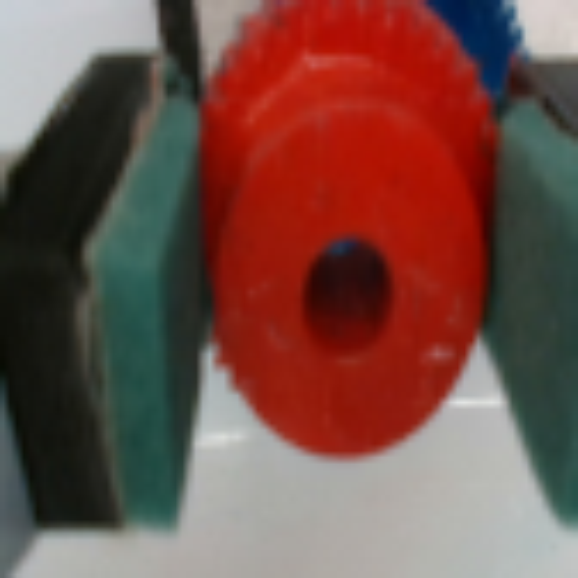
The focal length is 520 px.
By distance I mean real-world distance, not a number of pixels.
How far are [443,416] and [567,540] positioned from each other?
17.9 centimetres

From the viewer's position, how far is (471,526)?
1.206 ft

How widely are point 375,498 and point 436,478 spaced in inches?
1.84

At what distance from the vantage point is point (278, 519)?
1.196 feet

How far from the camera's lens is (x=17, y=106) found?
0.348 meters

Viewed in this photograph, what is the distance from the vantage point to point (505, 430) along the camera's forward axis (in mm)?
346

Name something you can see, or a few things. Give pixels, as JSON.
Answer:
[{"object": "small round bright red gear", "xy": [333, 271]}]

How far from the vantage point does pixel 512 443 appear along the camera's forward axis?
350 mm

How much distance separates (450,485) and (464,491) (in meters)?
0.014

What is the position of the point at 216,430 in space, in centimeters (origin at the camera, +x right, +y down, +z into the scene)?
(-5.0, 9.4, 34.0)

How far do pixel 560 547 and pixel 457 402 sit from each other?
0.600 feet

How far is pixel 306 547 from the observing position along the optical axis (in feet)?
1.222

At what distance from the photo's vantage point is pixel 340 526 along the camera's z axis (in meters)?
0.365

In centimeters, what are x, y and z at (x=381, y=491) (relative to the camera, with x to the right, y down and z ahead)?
(6.4, 14.5, 35.5)

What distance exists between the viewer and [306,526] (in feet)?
1.200
